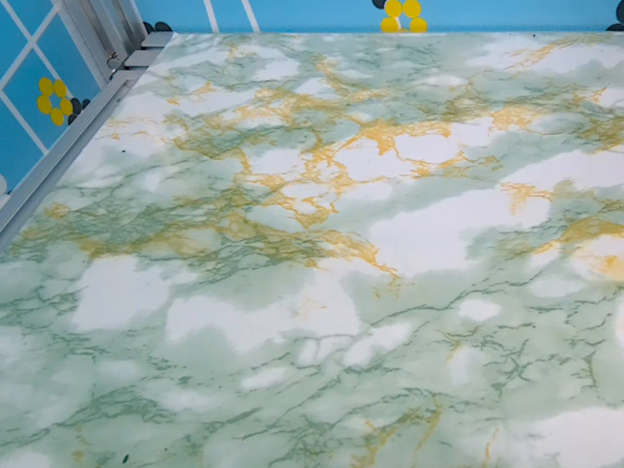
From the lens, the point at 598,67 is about 30.9 cm away.
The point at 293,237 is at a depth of 26.3 cm.
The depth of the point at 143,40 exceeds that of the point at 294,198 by 20.7 cm.
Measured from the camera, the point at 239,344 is 22.7 cm away.
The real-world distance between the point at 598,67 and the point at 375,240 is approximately 20.2 cm.
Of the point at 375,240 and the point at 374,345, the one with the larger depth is the point at 375,240.
